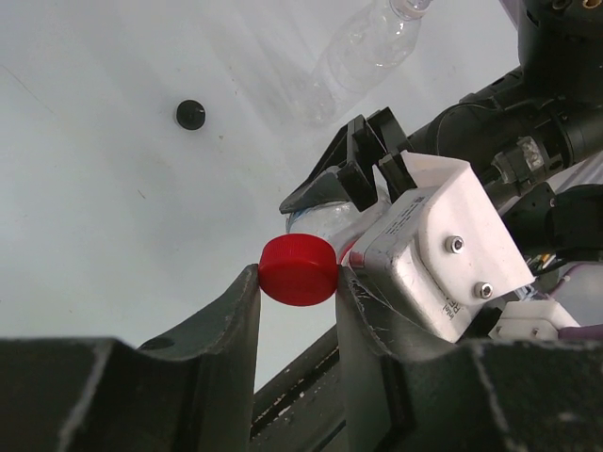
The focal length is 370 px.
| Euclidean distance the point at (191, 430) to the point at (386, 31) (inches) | 12.3 |
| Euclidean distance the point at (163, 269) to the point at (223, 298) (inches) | 11.4 |
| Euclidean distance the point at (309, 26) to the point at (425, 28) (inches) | 7.2 |
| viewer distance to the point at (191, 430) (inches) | 2.4 |
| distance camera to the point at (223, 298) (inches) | 4.2 |
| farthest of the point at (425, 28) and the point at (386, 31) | point at (425, 28) |
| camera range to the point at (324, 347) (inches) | 16.5 |
